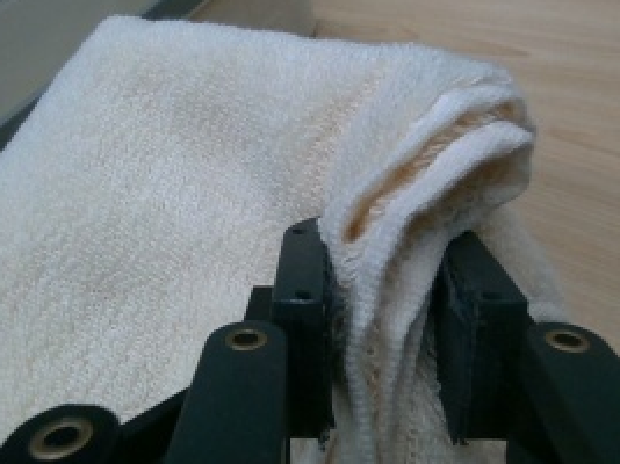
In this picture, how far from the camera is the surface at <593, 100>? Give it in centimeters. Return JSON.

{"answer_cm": 24.1}

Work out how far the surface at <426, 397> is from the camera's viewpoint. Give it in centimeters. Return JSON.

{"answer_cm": 8.6}

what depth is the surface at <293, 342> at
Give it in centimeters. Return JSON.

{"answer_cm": 7.5}

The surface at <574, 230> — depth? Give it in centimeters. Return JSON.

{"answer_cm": 20.3}

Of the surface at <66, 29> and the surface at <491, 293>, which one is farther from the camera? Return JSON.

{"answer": "surface at <66, 29>"}

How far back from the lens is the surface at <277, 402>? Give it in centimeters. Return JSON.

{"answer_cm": 5.8}

